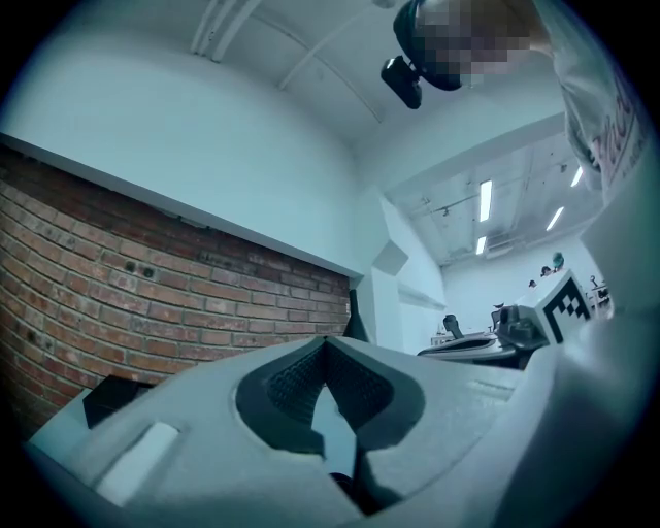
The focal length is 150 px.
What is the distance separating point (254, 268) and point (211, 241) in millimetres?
209

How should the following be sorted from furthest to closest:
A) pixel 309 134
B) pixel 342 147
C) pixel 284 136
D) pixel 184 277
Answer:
pixel 342 147
pixel 309 134
pixel 284 136
pixel 184 277

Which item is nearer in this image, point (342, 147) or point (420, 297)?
point (342, 147)

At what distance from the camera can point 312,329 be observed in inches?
30.47

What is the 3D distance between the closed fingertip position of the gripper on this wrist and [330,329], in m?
0.817

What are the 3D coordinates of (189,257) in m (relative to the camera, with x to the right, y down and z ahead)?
(-0.511, -0.023, 0.464)

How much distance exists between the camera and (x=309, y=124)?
3.667 feet

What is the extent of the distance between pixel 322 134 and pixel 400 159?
0.755 meters

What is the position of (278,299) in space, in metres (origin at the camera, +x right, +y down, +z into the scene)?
(-0.224, 0.166, 0.690)

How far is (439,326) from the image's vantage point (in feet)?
10.022

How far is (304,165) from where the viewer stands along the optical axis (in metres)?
0.885

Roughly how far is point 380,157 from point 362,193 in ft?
1.655

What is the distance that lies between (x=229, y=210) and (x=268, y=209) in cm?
16.7

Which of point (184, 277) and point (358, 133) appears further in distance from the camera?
point (358, 133)

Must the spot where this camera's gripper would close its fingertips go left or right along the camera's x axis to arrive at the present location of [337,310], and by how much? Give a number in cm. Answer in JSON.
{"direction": "right", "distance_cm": 5.5}

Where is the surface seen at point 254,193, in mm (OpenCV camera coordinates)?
(-308, -296, 586)

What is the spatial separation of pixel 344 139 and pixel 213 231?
1.844 meters

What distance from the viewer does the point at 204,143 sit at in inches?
17.72

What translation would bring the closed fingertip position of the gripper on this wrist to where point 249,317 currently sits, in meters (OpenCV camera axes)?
(-0.325, 0.163, 0.461)

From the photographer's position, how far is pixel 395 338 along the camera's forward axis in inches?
38.62

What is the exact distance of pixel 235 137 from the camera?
563mm

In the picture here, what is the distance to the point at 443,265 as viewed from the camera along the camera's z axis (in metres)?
4.225

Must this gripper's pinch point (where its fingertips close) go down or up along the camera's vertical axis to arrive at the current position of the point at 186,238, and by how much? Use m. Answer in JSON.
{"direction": "up", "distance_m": 0.148}

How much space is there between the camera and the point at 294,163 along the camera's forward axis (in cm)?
81.9

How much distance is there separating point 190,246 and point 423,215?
3.344 meters

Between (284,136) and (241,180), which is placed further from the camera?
(284,136)

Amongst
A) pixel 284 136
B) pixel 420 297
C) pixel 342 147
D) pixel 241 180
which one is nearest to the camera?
pixel 241 180
